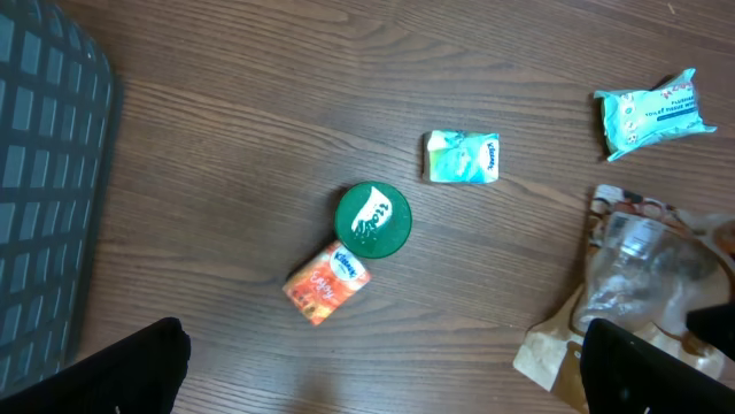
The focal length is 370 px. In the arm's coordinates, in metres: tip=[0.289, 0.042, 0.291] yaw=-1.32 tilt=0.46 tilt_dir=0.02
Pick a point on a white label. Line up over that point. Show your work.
White label: pixel (346, 265)
Going straight down, the gripper lands at: (335, 240)
Offset right in the picture ≈ 0.011 m
Offset up in the picture ≈ -0.023 m
Picture right, in the arm's axes = (cos(yaw), sin(yaw)) = (cos(-1.32), sin(-1.32)) = (0.248, -0.969)
Picture up, in the arm's axes = (-sin(yaw), cos(yaw)) = (0.969, 0.248)
Move = offset right × picture right + offset up × picture up = 0.011 × (0.248, -0.969) + (-0.023) × (0.969, 0.248) = (-0.020, -0.016) m
Target = tip + move = (0.289, 0.042) + (-0.020, -0.016) = (0.269, 0.026) m
Distance to move = √((-0.020)² + (-0.016)²) = 0.026 m
Lined up before the move (within 0.02 m)? 0.026 ≥ 0.02, so no
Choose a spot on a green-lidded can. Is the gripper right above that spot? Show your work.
Green-lidded can: pixel (373, 220)
Going straight down, the gripper lands at: (335, 240)
Offset right in the picture ≈ 0.029 m
Offset up in the picture ≈ 0.022 m
Picture right, in the arm's axes = (cos(yaw), sin(yaw)) = (cos(-1.32), sin(-1.32)) = (0.248, -0.969)
Picture up, in the arm's axes = (-sin(yaw), cos(yaw)) = (0.969, 0.248)
Move = offset right × picture right + offset up × picture up = 0.029 × (0.248, -0.969) + 0.022 × (0.969, 0.248) = (0.029, -0.023) m
Target = tip + move = (0.289, 0.042) + (0.029, -0.023) = (0.318, 0.019) m
Distance to move = √(0.029² + (-0.023)²) = 0.037 m
Lined up (within 0.02 m)? 0.037 ≥ 0.02, so no
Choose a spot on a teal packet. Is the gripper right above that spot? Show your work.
Teal packet: pixel (649, 116)
Going straight down, the gripper lands at: (335, 240)
Offset right in the picture ≈ 0.328 m
Offset up in the picture ≈ 0.133 m
Picture right, in the arm's axes = (cos(yaw), sin(yaw)) = (cos(-1.32), sin(-1.32)) = (0.248, -0.969)
Picture up, in the arm's axes = (-sin(yaw), cos(yaw)) = (0.969, 0.248)
Move = offset right × picture right + offset up × picture up = 0.328 × (0.248, -0.969) + 0.133 × (0.969, 0.248) = (0.210, -0.285) m
Target = tip + move = (0.289, 0.042) + (0.210, -0.285) = (0.499, -0.243) m
Distance to move = √(0.210² + (-0.285)²) = 0.354 m
Lined up (within 0.02 m)? 0.354 ≥ 0.02, so no
